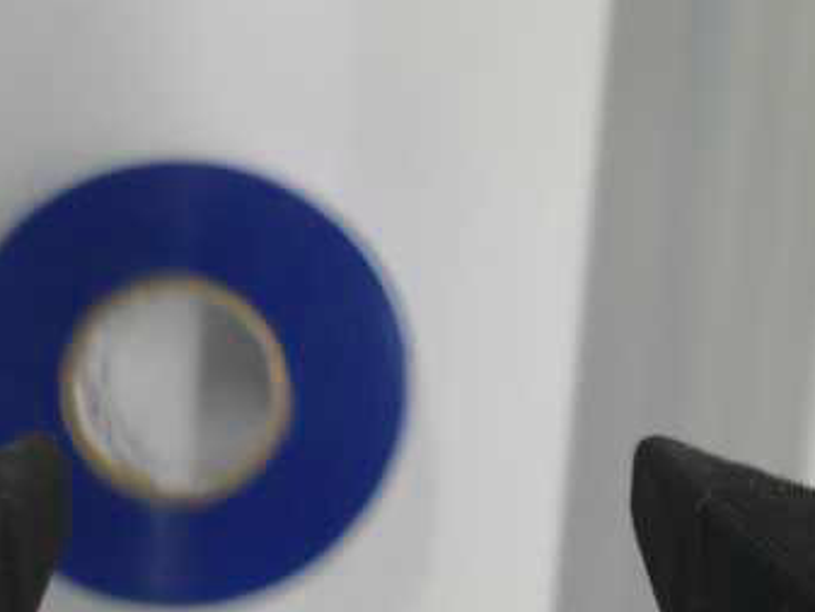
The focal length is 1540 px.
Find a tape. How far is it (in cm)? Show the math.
Location: (175, 530)
Endpoints: (44, 205), (326, 550)
Size in pixels = √((326 − 44)² + (550 − 205)²) = 446 px
Actual size ≈ 6.9 cm
Depth = focal length × actual size / size in pixels = 1540 × 6.9 / 446 = 23.8 cm
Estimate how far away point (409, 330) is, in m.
0.257
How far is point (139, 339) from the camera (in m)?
0.258
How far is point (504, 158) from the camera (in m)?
0.252
